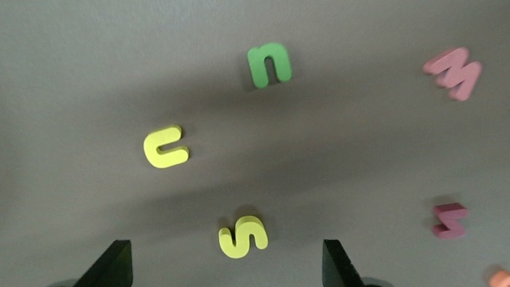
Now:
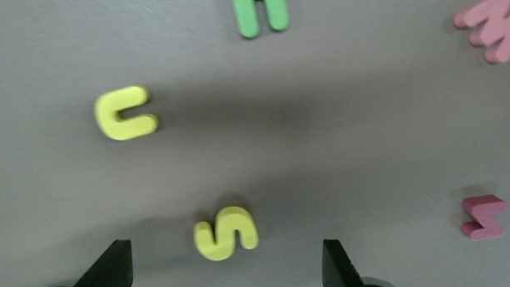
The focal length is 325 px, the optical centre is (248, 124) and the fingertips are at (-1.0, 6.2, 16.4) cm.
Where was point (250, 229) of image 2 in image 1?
[262, 233]
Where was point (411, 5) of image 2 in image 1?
[389, 57]
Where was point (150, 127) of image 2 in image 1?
[184, 158]
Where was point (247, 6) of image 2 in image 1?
[259, 65]
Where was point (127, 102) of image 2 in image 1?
[167, 139]
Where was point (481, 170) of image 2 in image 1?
[448, 183]
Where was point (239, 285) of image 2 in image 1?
[253, 277]
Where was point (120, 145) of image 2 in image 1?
[160, 170]
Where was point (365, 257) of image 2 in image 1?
[354, 254]
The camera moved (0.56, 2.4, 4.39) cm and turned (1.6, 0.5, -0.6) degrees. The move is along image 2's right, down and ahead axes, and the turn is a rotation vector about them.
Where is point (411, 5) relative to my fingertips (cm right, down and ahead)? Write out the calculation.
Match in image 1: (389, 57)
Lens distortion: small
Corrected for the turn = (389, 57) rotated by (-1.6, -0.5, 0.6) degrees = (386, 68)
Shift in y = 68 - 5 = 63 px
Pixels from centre = 68 - 124 = -56 px
Depth = (focal length * move down - pixels from centre * move ahead) / shift = (325 * 2.4 - (-56) * 4.39) / 63 = (780 - (-245.84)) / 63 = 1025.84 / 63 = 16.3 cm
Right of the camera = (x - centre x) * depth / focal length = (411 - 248) * 16.3 / 325 = 8.2 cm
Down from the camera = (y - centre y) * depth / focal length = (5 - 124) * 16.3 / 325 = -6.0 cm
Offset = (right, down, depth) - fingertips = (8.2, -6.0, 16.3) - (-1.0, 6.2, 16.4) = (9.2, -12.2, -0.1) cm
Between the fingers? no
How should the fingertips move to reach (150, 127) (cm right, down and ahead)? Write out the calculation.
Match in image 1: (184, 158)
Lens distortion: small
Corrected for the turn = (184, 158) rotated by (-1.6, -0.5, 0.6) degrees = (180, 167)
Shift in y = 167 - 127 = 40 px
Pixels from centre = 167 - 124 = 43 px
Depth = (focal length * move down - pixels from centre * move ahead) / shift = (325 * 2.4 - 43 * 4.39) / 40 = (780 - 188.77) / 40 = 591.23 / 40 = 14.8 cm
Right of the camera = (x - centre x) * depth / focal length = (150 - 248) * 14.8 / 325 = -4.5 cm
Down from the camera = (y - centre y) * depth / focal length = (127 - 124) * 14.8 / 325 = 0.1 cm
Offset = (right, down, depth) - fingertips = (-4.5, 0.1, 14.8) - (-1.0, 6.2, 16.4) = (-3.5, -6.1, -1.6) cm
Between the fingers? no
